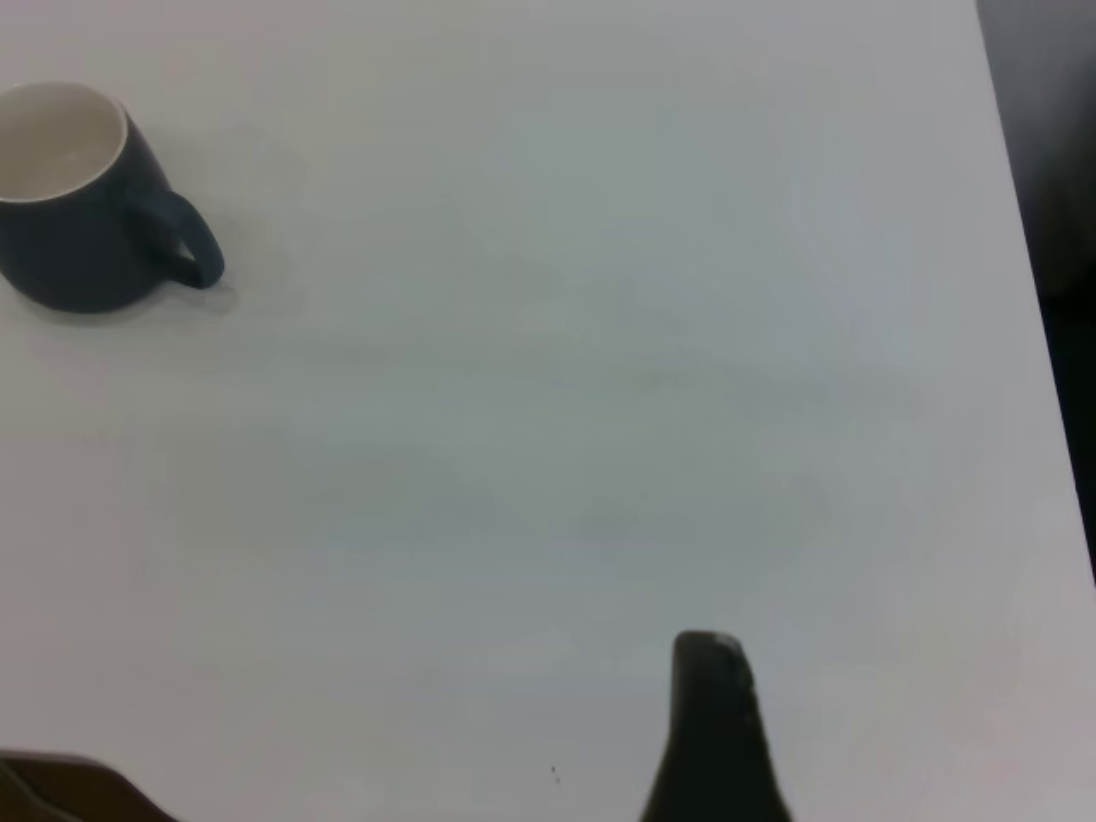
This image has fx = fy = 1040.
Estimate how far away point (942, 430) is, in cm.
53.2
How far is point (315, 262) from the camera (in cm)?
57.7
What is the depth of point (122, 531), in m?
0.50
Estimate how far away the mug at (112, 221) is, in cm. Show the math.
True size ≈ 11.0 cm
Edge pixels: (112, 98), (112, 309)
Size in the image = 309 − 98 = 211 px
Depth = focal length × true size / size in the image = 1040 × 11.0 / 211 = 54.2 cm
